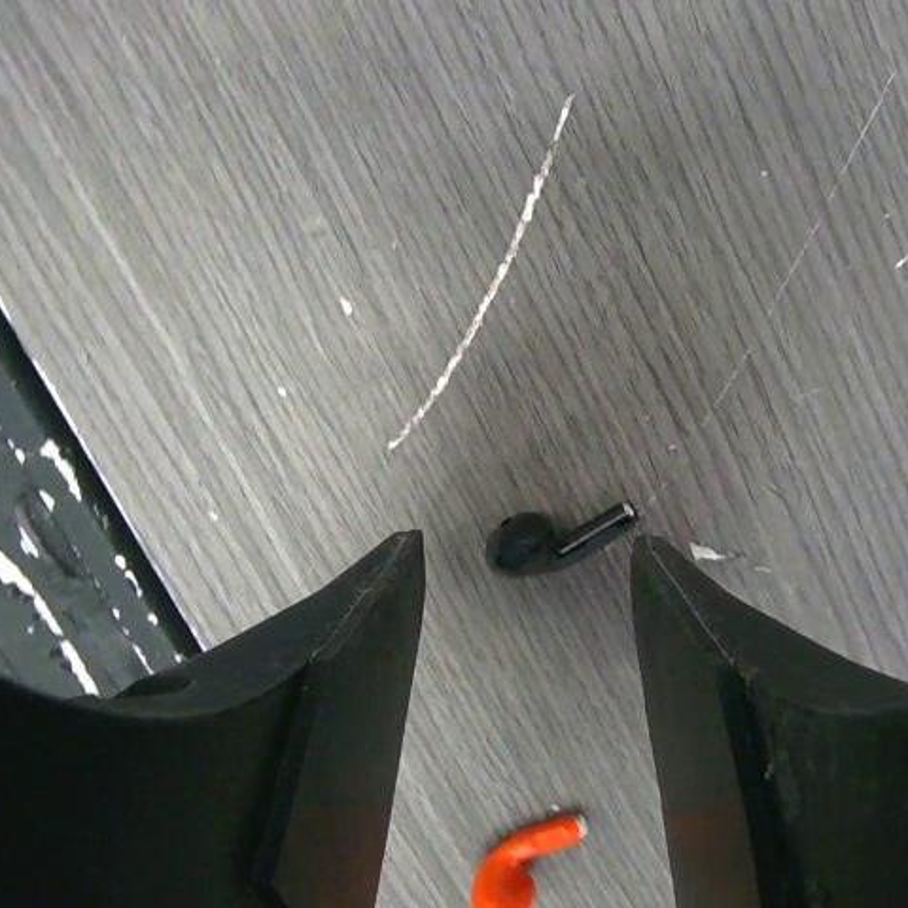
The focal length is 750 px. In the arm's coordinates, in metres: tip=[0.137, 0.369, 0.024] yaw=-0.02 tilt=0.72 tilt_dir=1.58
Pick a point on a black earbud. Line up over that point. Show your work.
Black earbud: at (528, 547)
Going straight down, the gripper lands at: (527, 542)
Error right in the image ≈ 0.000 m
Error up in the image ≈ 0.000 m
Image right, in the arm's axes = (cos(yaw), sin(yaw)) = (cos(-0.02), sin(-0.02)) = (1.000, -0.020)
Image up, in the arm's axes = (-sin(yaw), cos(yaw)) = (0.020, 1.000)
Move = error right · image right + error up · image up = 0.000 · (1.000, -0.020) + 0.000 · (0.020, 1.000) = (0.000, 0.000) m
Goal = tip + move = (0.137, 0.369) + (0.000, 0.000) = (0.137, 0.369) m
Distance to move = √(0.000² + 0.000²) = 0.000 m
Lined up before the move (within 0.02 m)? 0.000 < 0.02, so yes
